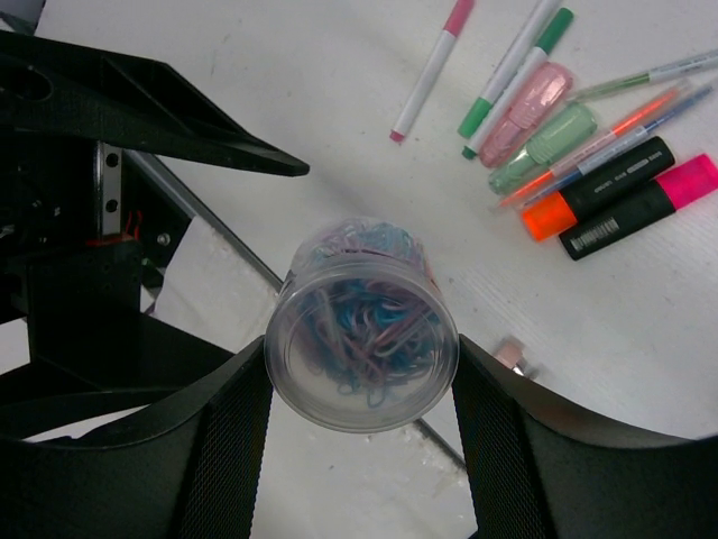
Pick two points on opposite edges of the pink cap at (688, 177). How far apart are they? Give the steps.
Actual size ~ 2.5 cm
Edges: (681, 165), (700, 198)
Apparent size = sqrt((700 - 681)**2 + (198 - 165)**2) = 38 px
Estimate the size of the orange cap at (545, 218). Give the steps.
Actual size ~ 3.3 cm
Edges: (528, 230), (568, 205)
Apparent size = sqrt((568 - 528)**2 + (230 - 205)**2) = 47 px
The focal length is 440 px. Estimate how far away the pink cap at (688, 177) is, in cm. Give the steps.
Distance from the camera = focal length * actual size / apparent size = 440 * 2.5 / 38 = 28.9 cm
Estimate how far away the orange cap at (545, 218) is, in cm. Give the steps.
Distance from the camera = focal length * actual size / apparent size = 440 * 3.3 / 47 = 30.9 cm
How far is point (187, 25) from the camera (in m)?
0.447
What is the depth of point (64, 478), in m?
0.044
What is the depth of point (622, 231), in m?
0.313
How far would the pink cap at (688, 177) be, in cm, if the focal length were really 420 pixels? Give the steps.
Distance from the camera = focal length * actual size / apparent size = 420 * 2.5 / 38 = 27.6 cm
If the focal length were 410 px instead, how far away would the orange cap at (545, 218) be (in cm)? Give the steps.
Distance from the camera = focal length * actual size / apparent size = 410 * 3.3 / 47 = 28.8 cm
